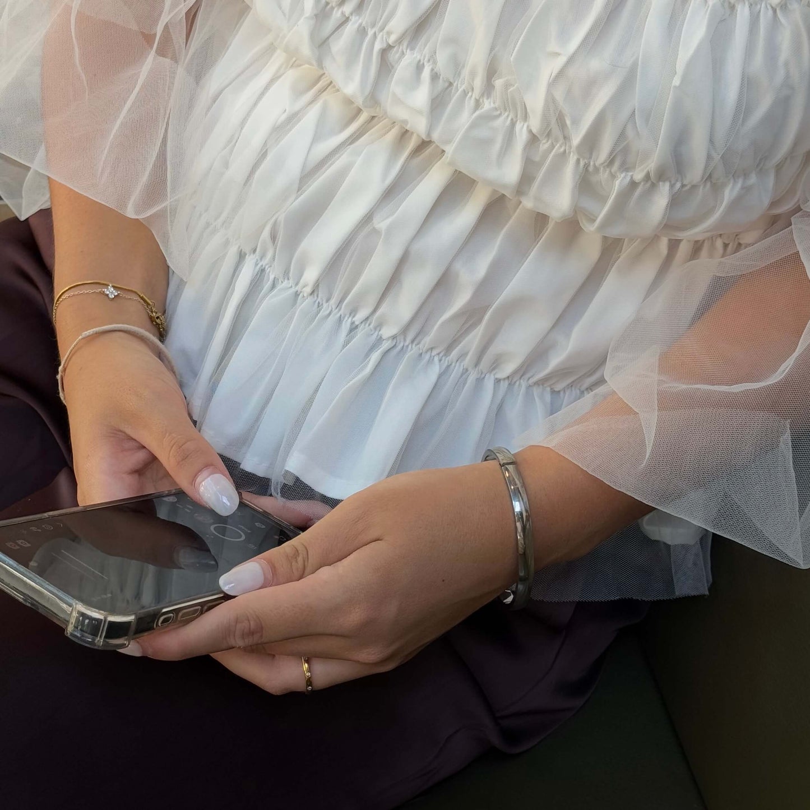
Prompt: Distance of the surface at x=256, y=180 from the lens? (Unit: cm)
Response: That's 49.1 cm.

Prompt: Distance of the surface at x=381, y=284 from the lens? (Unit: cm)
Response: That's 48.7 cm.

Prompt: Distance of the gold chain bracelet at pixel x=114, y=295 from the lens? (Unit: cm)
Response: That's 53.4 cm.

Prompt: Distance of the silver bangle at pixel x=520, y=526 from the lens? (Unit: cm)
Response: That's 45.4 cm.

